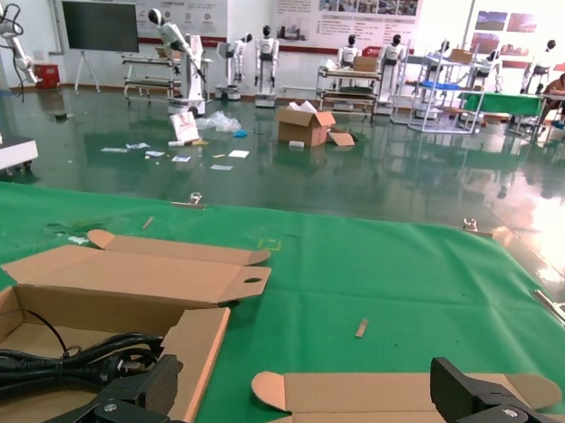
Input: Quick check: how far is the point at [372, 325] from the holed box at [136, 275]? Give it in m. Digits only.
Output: 0.31
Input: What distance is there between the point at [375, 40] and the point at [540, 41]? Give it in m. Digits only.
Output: 2.26
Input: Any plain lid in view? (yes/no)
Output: Yes.
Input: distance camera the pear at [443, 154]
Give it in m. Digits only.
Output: Not found.
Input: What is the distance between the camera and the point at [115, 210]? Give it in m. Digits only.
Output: 0.72
